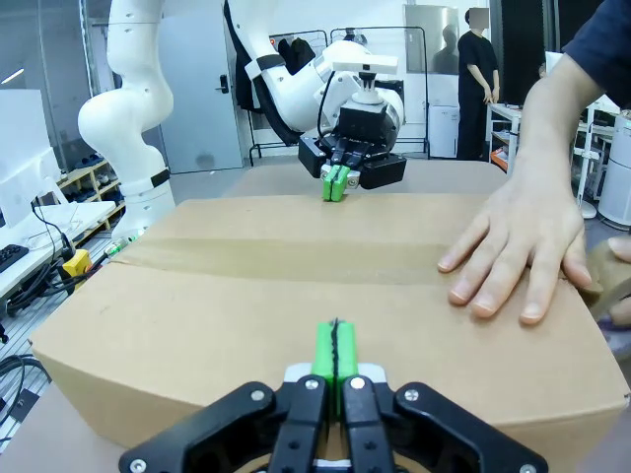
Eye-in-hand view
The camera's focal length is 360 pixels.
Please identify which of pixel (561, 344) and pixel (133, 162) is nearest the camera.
pixel (561, 344)
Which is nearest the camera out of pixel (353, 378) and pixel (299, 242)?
pixel (353, 378)
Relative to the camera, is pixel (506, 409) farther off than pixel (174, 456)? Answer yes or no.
yes
